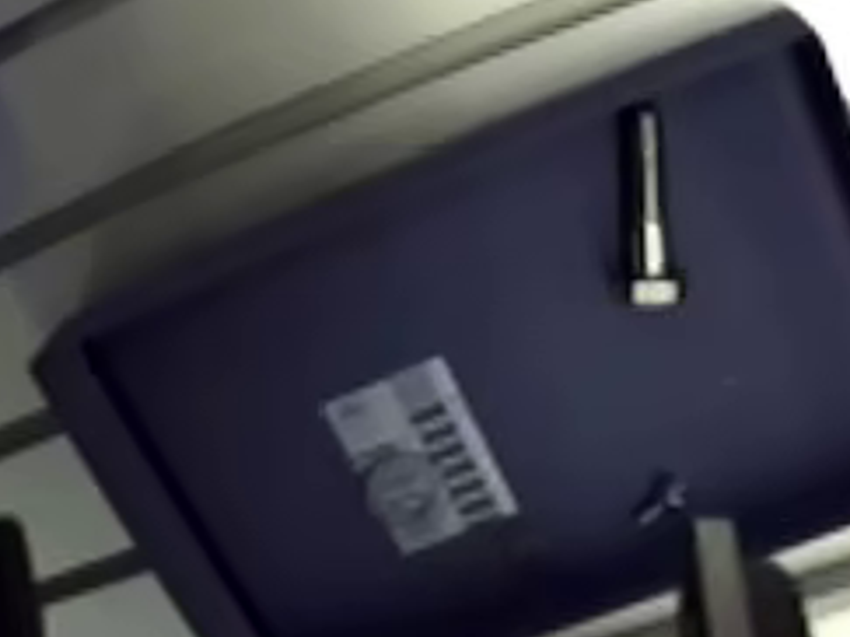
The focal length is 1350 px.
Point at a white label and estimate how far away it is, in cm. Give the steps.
Location: (400, 421)
Edge pixels: (365, 485), (478, 430)
Apparent size = √((478 − 365)² + (485 − 430)²) = 126 px
Real size ≈ 3.5 cm
Depth = focal length × real size / apparent size = 1350 × 3.5 / 126 = 37.5 cm
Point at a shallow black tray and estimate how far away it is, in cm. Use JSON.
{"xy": [760, 393], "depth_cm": 35.1}
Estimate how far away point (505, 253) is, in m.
0.334
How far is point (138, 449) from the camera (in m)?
0.337
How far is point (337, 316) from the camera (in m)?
0.341
